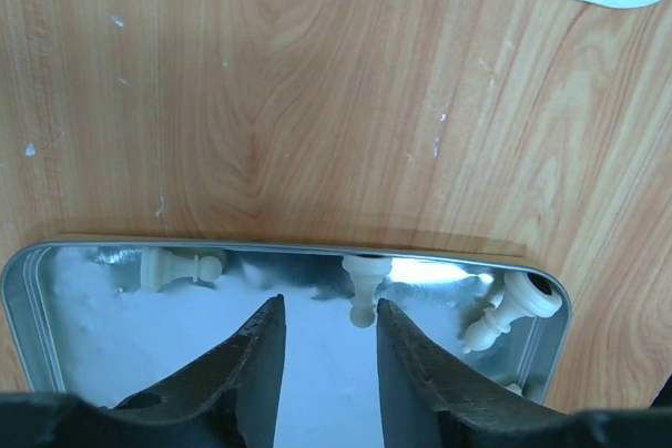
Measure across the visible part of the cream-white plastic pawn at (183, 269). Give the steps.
True size ≈ 2.4 cm
Edge pixels: (141, 269), (222, 269)
Size in pixels = 222 - 141 = 81 px
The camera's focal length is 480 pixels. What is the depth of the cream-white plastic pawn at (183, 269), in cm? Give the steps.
Distance from the camera = focal length · true size / size in pixels = 480 · 2.4 / 81 = 14.2 cm
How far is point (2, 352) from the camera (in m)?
0.176
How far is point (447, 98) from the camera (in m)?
0.135
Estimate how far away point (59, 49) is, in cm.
12.7
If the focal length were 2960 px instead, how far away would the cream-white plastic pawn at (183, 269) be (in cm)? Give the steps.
Distance from the camera = focal length · true size / size in pixels = 2960 · 2.4 / 81 = 87.7 cm
